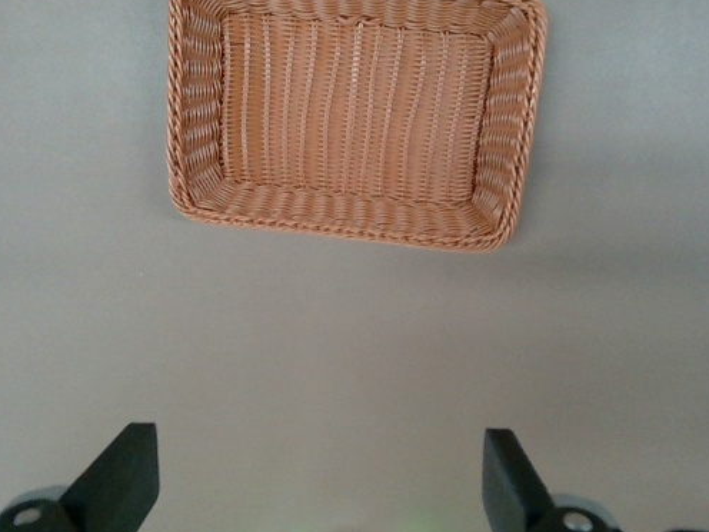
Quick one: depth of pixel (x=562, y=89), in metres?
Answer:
About 0.559m
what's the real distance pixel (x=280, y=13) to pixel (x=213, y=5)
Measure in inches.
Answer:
About 2.6in
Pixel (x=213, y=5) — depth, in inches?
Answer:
About 20.9in
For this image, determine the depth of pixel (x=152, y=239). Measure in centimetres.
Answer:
About 62.3cm
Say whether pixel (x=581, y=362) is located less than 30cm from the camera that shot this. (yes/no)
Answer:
No
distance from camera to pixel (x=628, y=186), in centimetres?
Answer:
About 58.5cm
